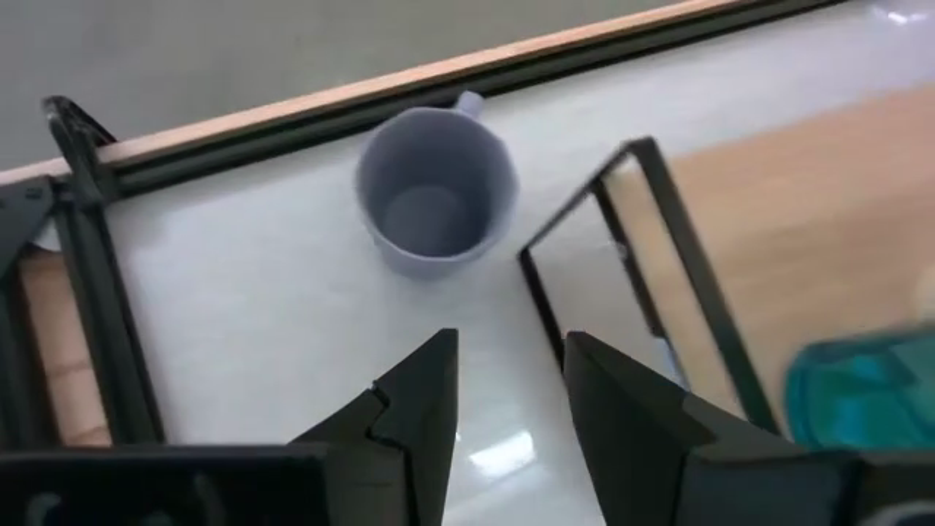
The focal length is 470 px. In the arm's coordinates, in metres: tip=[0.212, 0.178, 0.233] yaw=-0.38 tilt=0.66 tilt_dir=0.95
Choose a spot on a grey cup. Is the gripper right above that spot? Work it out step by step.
Grey cup: pixel (436, 174)
Where the gripper would land: (425, 389)
Gap right in the image ≈ 0.000 m
Gap up in the image ≈ 0.146 m
Image right, in the arm's axes = (cos(yaw), sin(yaw)) = (cos(-0.38), sin(-0.38)) = (0.929, -0.371)
Image up, in the arm's axes = (-sin(yaw), cos(yaw)) = (0.371, 0.929)
Move = gap right × image right + gap up × image up = 0.000 × (0.929, -0.371) + 0.146 × (0.371, 0.929) = (0.054, 0.136) m
Target = tip + move = (0.212, 0.178) + (0.054, 0.136) = (0.266, 0.314) m
Distance to move = √(0.054² + 0.136²) = 0.146 m
Lined up (within 0.02 m)? 0.146 ≥ 0.02, so no
